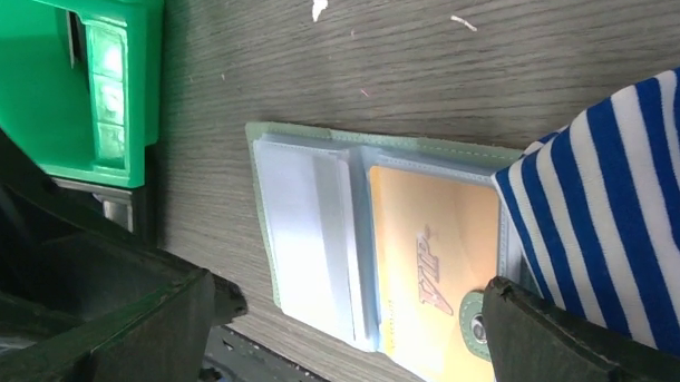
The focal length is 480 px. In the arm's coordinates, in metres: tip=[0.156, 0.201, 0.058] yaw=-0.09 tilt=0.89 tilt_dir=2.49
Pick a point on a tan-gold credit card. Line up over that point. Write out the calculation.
Tan-gold credit card: at (435, 213)
Spot straight below the gripper: (419, 247)
Offset right in the picture ≈ 0.006 m
Offset up in the picture ≈ 0.015 m
Picture right, in the arm's axes = (cos(yaw), sin(yaw)) = (cos(-0.09), sin(-0.09)) = (0.996, -0.090)
Picture up, in the arm's axes = (-sin(yaw), cos(yaw)) = (0.090, 0.996)
Move = offset right × picture right + offset up × picture up = 0.006 × (0.996, -0.090) + 0.015 × (0.090, 0.996) = (0.007, 0.014) m
New position = tip + move = (0.156, 0.201) + (0.007, 0.014) = (0.163, 0.215) m
Distance to move = √(0.007² + 0.014²) = 0.016 m
Lined up before the move (within 0.02 m)? 0.016 < 0.02, so yes
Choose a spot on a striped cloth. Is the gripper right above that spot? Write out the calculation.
Striped cloth: at (668, 198)
Spot straight below the gripper: (419, 247)
Offset right in the picture ≈ 0.073 m
Offset up in the picture ≈ 0.045 m
Picture right, in the arm's axes = (cos(yaw), sin(yaw)) = (cos(-0.09), sin(-0.09)) = (0.996, -0.090)
Picture up, in the arm's axes = (-sin(yaw), cos(yaw)) = (0.090, 0.996)
Move = offset right × picture right + offset up × picture up = 0.073 × (0.996, -0.090) + 0.045 × (0.090, 0.996) = (0.077, 0.038) m
New position = tip + move = (0.156, 0.201) + (0.077, 0.038) = (0.233, 0.239) m
Distance to move = √(0.077² + 0.038²) = 0.086 m
Lined up (within 0.02 m)? 0.086 ≥ 0.02, so no
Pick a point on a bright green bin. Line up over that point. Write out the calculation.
Bright green bin: at (74, 110)
Spot straight below the gripper: (419, 247)
Offset right in the picture ≈ -0.265 m
Offset up in the picture ≈ 0.013 m
Picture right, in the arm's axes = (cos(yaw), sin(yaw)) = (cos(-0.09), sin(-0.09)) = (0.996, -0.090)
Picture up, in the arm's axes = (-sin(yaw), cos(yaw)) = (0.090, 0.996)
Move = offset right × picture right + offset up × picture up = -0.265 × (0.996, -0.090) + 0.013 × (0.090, 0.996) = (-0.263, 0.037) m
New position = tip + move = (0.156, 0.201) + (-0.263, 0.037) = (-0.107, 0.238) m
Distance to move = √((-0.263)² + 0.037²) = 0.266 m
Lined up before the move (within 0.02 m)? 0.266 ≥ 0.02, so no
